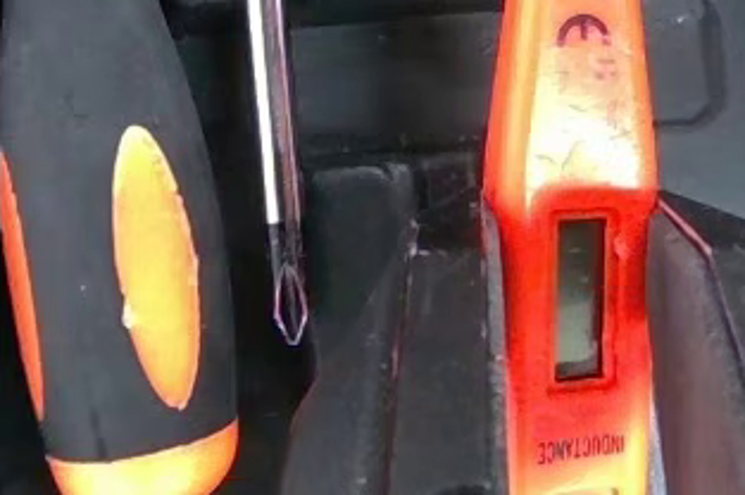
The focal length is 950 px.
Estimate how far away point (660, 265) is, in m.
0.09
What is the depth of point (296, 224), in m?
0.11
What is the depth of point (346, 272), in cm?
11.5
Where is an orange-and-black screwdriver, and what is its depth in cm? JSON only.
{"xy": [103, 220], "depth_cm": 10.1}
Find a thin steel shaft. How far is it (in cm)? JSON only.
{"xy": [263, 32], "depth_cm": 10.9}
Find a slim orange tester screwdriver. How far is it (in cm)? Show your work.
Location: (570, 77)
Endpoints: (486, 149), (655, 149)
Apparent span = 655 − 486 = 169 px
Real span ≈ 1.7 cm
Distance from the camera = focal length × real span / apparent span = 950 × 1.7 / 169 = 9.6 cm
